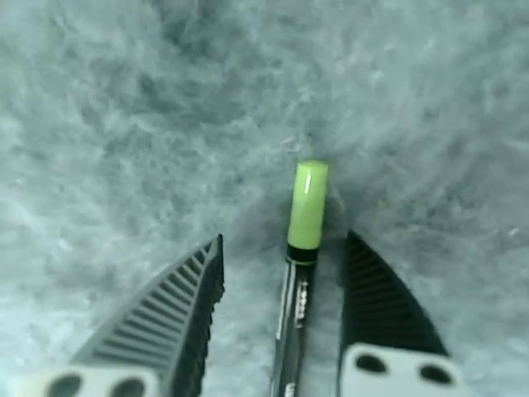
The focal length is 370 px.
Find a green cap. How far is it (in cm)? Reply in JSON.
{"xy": [308, 207], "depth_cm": 11.7}
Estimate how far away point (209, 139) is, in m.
0.119
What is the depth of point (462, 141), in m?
0.112
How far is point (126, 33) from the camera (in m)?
0.112
